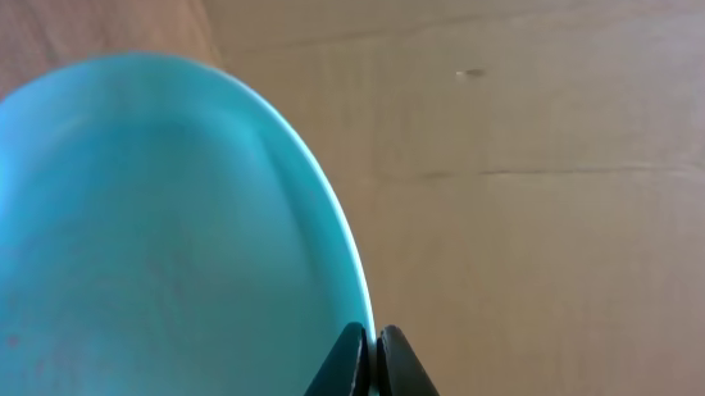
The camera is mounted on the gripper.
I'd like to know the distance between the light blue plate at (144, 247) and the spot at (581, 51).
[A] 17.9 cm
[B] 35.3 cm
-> B
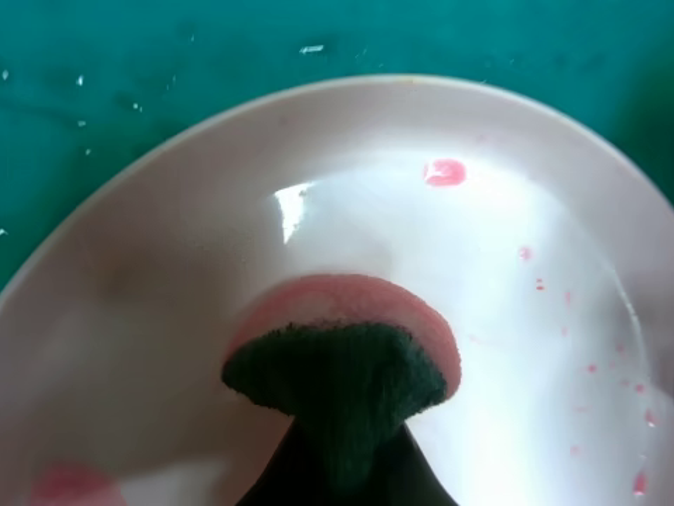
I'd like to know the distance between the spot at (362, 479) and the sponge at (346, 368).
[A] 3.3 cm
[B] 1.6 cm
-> B
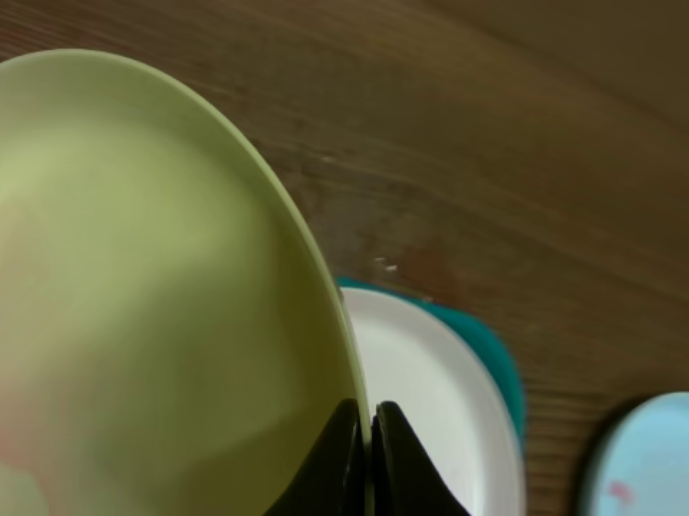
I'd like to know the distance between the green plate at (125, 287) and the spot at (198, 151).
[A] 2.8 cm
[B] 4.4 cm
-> B
